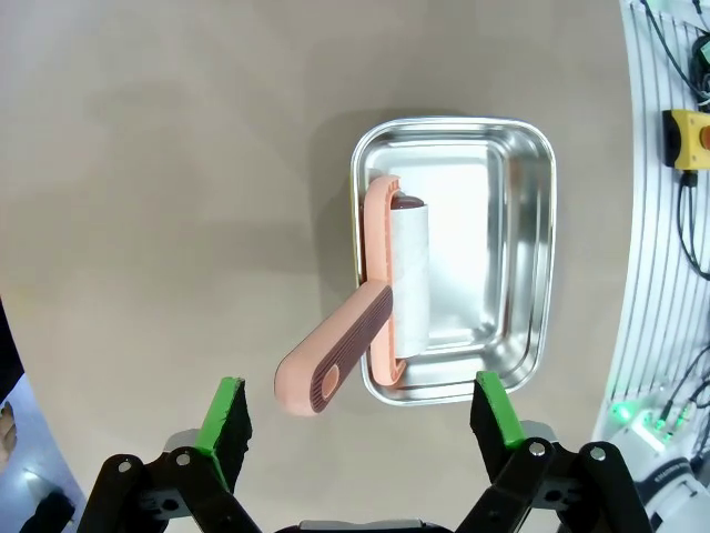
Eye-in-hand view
Which one is farther, camera-wise: the spot at pixel column 652, row 391 or the spot at pixel column 505, row 198?
The spot at pixel column 652, row 391
closest to cam between the spot at pixel column 343, row 330 and the spot at pixel column 154, row 283?
The spot at pixel column 343, row 330
Depth-wise, which is further back, the spot at pixel column 373, row 245 or the spot at pixel column 495, row 454?
The spot at pixel column 373, row 245
